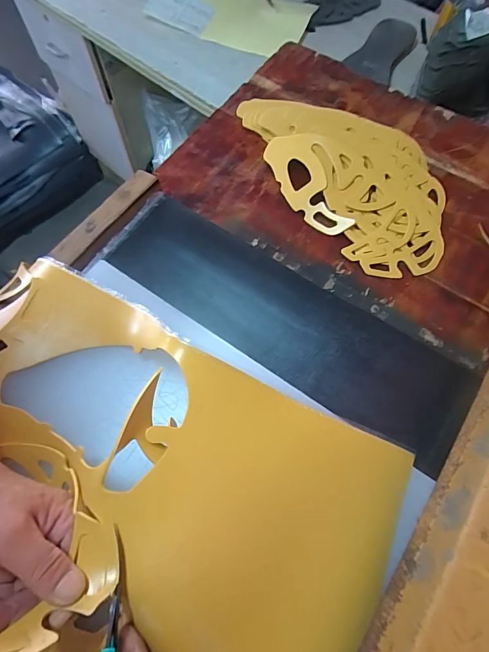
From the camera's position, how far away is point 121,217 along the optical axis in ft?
1.618

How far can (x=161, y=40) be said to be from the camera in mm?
838

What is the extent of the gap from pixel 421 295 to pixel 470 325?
63mm

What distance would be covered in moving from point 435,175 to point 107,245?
0.443m

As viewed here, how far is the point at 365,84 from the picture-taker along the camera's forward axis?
584 mm

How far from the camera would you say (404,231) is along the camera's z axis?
47.7 cm

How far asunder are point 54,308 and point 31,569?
0.249 m

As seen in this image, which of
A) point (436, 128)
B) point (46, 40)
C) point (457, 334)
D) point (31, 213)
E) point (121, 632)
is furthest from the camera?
point (31, 213)

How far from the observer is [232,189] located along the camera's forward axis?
0.522 m

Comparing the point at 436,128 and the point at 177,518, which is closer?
the point at 177,518

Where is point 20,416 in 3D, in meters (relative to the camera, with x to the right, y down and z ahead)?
(-0.214, 0.087, 0.366)

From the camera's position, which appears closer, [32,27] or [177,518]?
[177,518]

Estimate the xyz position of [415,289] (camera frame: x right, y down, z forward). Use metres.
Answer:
(0.205, -0.044, 0.458)

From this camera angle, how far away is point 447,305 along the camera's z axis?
45.3 cm

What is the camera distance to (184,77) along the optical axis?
811mm

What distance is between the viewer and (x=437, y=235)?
18.82 inches

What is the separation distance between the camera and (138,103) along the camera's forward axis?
1.086 metres

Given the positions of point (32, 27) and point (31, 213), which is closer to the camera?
point (32, 27)

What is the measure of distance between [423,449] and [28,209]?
5.095 feet

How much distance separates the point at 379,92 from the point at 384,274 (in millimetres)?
315

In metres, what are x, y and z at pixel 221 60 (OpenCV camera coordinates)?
(-0.050, -0.561, 0.808)

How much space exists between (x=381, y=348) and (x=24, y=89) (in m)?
1.739

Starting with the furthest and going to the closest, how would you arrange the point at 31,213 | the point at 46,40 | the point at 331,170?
the point at 31,213
the point at 46,40
the point at 331,170
